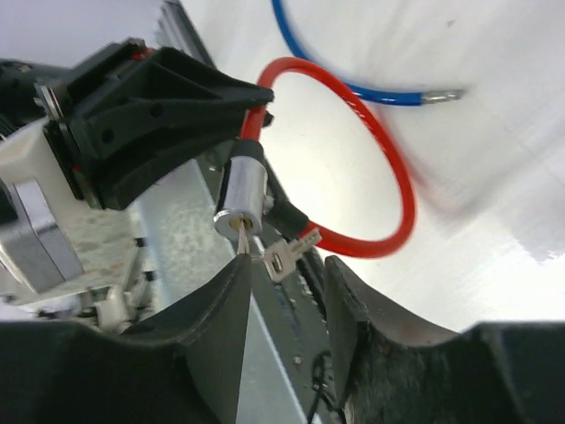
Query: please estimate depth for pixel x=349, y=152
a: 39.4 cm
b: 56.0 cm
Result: a
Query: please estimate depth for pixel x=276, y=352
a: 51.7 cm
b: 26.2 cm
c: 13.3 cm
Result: a
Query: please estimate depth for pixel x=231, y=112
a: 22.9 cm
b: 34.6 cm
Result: a
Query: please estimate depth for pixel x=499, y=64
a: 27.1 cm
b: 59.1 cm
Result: a
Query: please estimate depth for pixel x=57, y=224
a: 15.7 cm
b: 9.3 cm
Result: a
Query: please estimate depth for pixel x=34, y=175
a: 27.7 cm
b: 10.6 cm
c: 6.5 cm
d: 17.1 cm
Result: d
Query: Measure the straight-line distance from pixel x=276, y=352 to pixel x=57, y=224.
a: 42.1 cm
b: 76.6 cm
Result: a
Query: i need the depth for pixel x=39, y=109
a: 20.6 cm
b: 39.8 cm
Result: a
